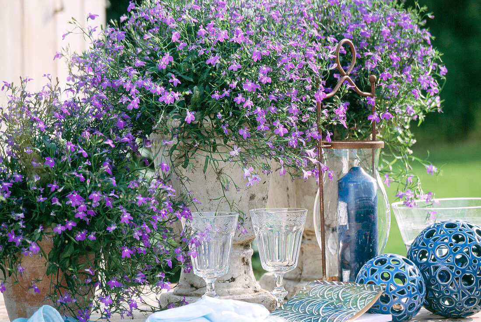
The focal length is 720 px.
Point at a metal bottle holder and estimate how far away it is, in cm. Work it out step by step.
Position in the image: (350, 195)
Edge pixels: (349, 280), (352, 44)
Size in the image = √((352 - 349)² + (280 - 44)²) = 236 px
Actual size ≈ 38.0 cm
Depth = focal length · actual size / size in the image = 720 · 38.0 / 236 = 115.9 cm
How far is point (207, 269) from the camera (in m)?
1.107
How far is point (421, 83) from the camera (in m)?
1.307
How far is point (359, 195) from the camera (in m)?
1.146
